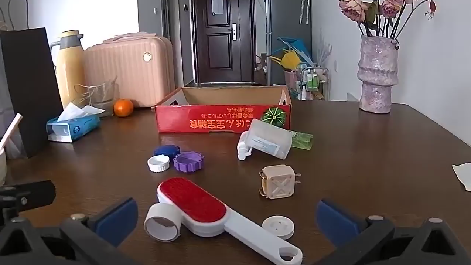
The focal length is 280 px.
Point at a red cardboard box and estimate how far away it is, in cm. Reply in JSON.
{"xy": [205, 109], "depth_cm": 64.2}
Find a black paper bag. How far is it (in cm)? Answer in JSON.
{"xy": [14, 62], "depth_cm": 51.2}
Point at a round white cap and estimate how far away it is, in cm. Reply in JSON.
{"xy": [281, 226], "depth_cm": 32.8}
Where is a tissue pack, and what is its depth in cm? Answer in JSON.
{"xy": [65, 131], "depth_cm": 63.2}
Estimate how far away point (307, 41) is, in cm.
315.9
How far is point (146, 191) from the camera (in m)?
0.433
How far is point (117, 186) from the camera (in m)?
0.446
